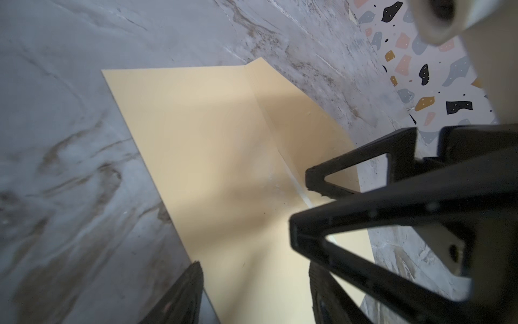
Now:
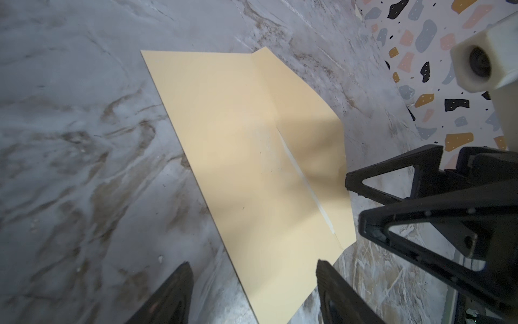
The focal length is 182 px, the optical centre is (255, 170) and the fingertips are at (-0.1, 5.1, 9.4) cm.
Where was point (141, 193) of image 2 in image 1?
[99, 271]
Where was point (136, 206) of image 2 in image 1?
[91, 293]
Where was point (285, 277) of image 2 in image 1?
out of view
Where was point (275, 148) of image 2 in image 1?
[278, 178]
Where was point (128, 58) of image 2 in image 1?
[83, 81]
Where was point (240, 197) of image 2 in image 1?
[238, 250]
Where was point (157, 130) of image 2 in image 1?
[124, 174]
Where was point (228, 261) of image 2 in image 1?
out of view
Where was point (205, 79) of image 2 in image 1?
[189, 100]
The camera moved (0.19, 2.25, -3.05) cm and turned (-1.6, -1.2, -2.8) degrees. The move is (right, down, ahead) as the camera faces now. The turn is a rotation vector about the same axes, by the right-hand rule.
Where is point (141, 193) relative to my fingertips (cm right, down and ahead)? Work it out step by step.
Match in image 1: (99, 271)
Lens distortion: small
Without the rotation = (99, 271) rotated by (1.6, 1.2, 2.8) degrees = (103, 255)
Parallax in y = 255 − 193 = 62 px
Pixels from centre = 255 − 170 = 85 px
Depth = (focal length × move down − pixels from centre × move ahead) ÷ parallax = (182 × 2.25 − 85 × (-3.05)) ÷ 62 = (409.5 − (-259.25)) ÷ 62 = 668.75 ÷ 62 = 10.8 cm
Right of the camera ≈ -6.8 cm
Down from the camera ≈ 1.2 cm
From the fingertips = (right, down, depth) − fingertips = (-6.8, 1.2, 10.8) − (-0.1, 5.1, 9.4) = (-6.7, -3.9, 1.4) cm
Between the fingers? no
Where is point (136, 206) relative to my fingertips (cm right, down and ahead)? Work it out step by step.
Match in image 1: (91, 293)
Lens distortion: small
Without the rotation = (91, 293) rotated by (1.6, 1.2, 2.8) degrees = (95, 276)
Parallax in y = 276 − 206 = 70 px
Pixels from centre = 276 − 170 = 106 px
Depth = (focal length × move down − pixels from centre × move ahead) ÷ parallax = (182 × 2.25 − 106 × (-3.05)) ÷ 70 = (409.5 − (-323.3)) ÷ 70 = 732.8 ÷ 70 = 10.5 cm
Right of the camera ≈ -6.9 cm
Down from the camera ≈ 1.9 cm
From the fingertips = (right, down, depth) − fingertips = (-6.9, 1.9, 10.5) − (-0.1, 5.1, 9.4) = (-6.8, -3.2, 1.1) cm
Between the fingers? no
